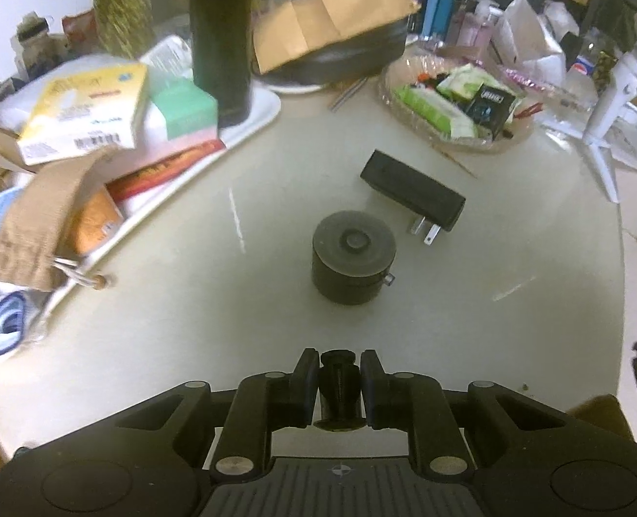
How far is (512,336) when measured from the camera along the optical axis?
0.259m

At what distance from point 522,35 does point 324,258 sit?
62.6 centimetres

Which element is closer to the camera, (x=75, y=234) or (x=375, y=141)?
(x=75, y=234)

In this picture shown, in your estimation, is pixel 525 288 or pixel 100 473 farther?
pixel 525 288

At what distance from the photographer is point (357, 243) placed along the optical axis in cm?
25.0

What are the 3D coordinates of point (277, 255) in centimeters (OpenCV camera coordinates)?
(-3.3, -0.3, 29.1)

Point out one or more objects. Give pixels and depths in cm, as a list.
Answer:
- table [173, 320]: 25.0 cm
- charger [414, 197]: 28.0 cm
- black cylinder [354, 262]: 24.1 cm
- small black peg [338, 391]: 13.3 cm

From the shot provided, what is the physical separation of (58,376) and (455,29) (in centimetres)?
78.3

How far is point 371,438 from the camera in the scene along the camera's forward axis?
0.210 metres

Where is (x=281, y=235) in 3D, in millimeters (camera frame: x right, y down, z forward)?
(-32, -19, 304)

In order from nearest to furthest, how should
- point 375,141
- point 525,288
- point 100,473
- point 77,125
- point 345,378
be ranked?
1. point 100,473
2. point 345,378
3. point 77,125
4. point 525,288
5. point 375,141

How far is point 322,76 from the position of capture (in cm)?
41.7

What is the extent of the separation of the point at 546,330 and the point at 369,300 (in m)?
0.162

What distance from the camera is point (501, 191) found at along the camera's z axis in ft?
1.199

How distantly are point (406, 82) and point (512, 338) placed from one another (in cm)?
38.0

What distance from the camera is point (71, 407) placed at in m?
0.199

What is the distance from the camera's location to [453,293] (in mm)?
280

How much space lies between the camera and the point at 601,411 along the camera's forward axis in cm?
15.4
